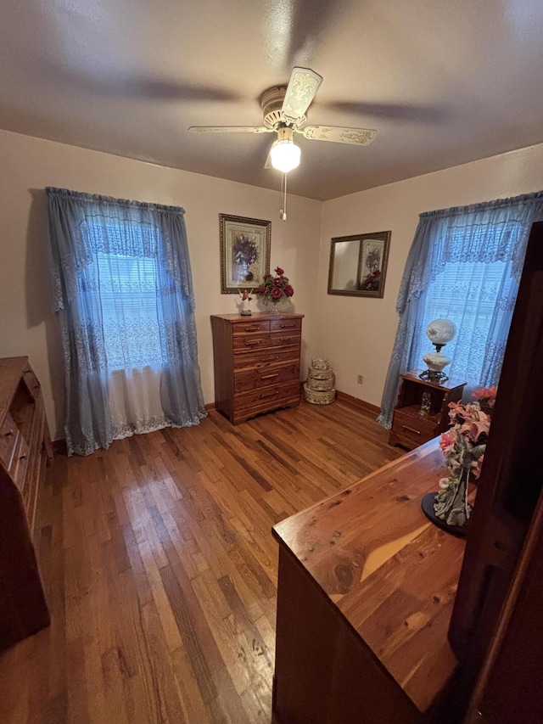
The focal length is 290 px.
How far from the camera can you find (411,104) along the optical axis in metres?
1.54

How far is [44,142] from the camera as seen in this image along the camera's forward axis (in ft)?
6.78

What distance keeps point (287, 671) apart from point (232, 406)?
7.14ft

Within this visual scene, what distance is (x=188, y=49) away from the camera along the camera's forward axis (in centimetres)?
121

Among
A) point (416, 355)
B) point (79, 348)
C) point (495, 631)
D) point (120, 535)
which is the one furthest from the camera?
point (416, 355)

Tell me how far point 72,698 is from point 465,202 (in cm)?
366

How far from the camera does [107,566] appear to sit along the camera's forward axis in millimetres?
1534

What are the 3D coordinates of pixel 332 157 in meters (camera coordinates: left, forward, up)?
(-0.47, 2.22, 1.57)

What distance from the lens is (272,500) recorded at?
6.59 feet

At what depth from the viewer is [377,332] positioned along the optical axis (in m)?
3.18

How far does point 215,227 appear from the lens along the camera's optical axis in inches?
115

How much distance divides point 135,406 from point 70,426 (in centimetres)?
53

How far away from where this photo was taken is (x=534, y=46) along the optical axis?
3.72 feet

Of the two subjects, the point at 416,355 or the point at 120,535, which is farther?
the point at 416,355

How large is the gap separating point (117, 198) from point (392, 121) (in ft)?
6.87

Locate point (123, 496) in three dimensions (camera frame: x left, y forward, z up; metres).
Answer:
(1.04, 2.03, -0.94)

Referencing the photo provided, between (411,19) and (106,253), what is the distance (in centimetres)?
230

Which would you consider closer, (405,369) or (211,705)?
(211,705)

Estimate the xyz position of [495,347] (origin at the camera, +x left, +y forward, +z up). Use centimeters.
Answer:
(-173, 222, 11)

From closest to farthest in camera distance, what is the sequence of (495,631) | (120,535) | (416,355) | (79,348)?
(495,631) → (120,535) → (79,348) → (416,355)

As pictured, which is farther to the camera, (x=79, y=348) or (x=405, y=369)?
(x=405, y=369)

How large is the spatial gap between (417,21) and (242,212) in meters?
2.18

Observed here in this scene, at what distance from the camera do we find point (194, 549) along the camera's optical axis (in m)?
1.64
